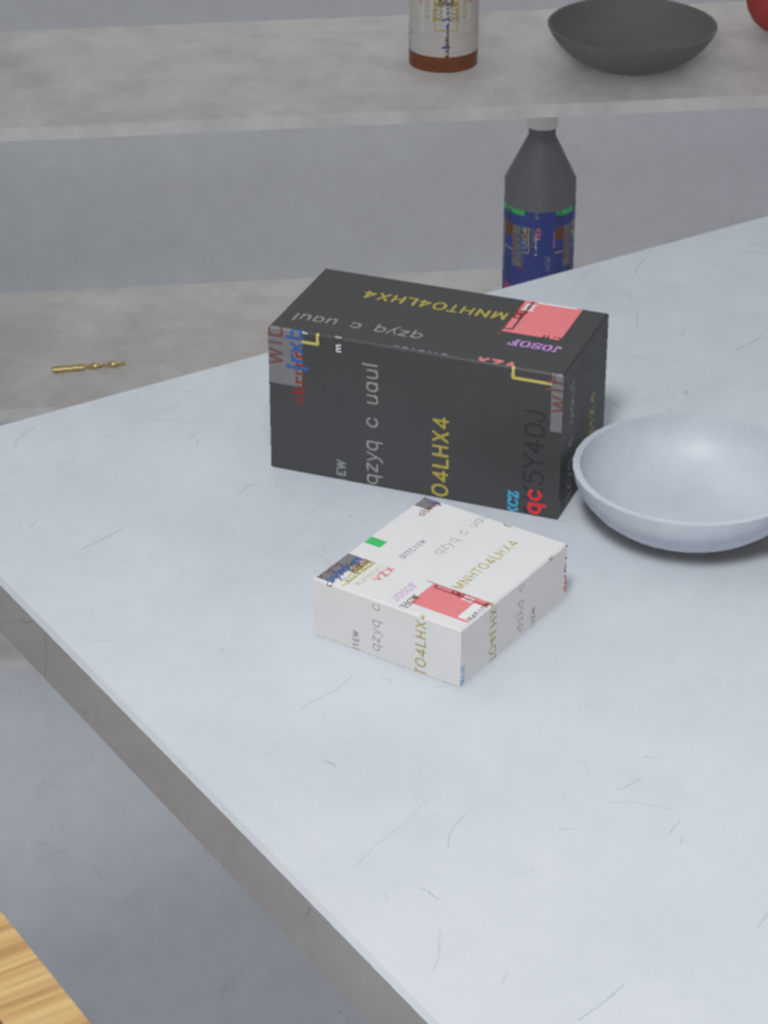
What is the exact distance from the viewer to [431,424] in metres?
1.136

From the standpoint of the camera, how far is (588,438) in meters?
1.143

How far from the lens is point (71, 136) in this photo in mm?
2221

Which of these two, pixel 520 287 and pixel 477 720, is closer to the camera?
pixel 477 720

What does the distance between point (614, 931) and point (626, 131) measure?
9.642 ft

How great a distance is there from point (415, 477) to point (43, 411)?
4.075ft

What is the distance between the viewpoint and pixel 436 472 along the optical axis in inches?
45.16

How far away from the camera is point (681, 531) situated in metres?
1.078

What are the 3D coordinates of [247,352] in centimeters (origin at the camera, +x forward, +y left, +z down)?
(244.6, 13.1, -15.3)

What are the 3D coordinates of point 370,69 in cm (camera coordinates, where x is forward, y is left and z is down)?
(233.9, 1.2, -40.5)

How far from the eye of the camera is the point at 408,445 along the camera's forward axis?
3.759 feet

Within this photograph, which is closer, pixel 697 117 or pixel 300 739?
pixel 300 739

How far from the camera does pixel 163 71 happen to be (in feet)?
7.658

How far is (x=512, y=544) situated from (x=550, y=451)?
0.072 meters

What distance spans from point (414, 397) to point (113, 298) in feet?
4.780

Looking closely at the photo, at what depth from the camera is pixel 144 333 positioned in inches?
97.74

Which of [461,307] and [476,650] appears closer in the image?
[476,650]
